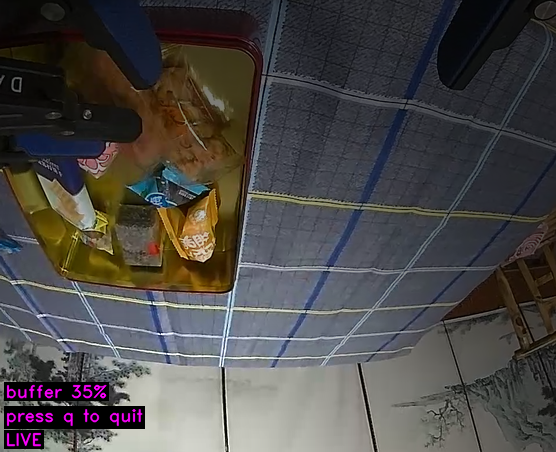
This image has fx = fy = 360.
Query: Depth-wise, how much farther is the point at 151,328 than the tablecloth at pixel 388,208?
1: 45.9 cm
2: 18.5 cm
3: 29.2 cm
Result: 2
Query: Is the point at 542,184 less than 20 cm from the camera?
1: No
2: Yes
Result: 1
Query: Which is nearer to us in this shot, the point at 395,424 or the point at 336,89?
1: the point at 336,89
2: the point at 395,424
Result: 1
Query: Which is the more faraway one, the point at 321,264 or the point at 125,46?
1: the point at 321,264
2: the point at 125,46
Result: 1
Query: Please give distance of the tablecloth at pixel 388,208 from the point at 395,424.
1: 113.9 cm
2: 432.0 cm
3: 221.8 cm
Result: 1
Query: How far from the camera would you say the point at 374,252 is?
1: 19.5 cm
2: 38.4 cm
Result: 2
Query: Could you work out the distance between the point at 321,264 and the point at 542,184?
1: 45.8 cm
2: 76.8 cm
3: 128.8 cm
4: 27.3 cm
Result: 4
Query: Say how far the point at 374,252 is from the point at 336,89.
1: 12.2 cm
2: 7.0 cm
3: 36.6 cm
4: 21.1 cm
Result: 4
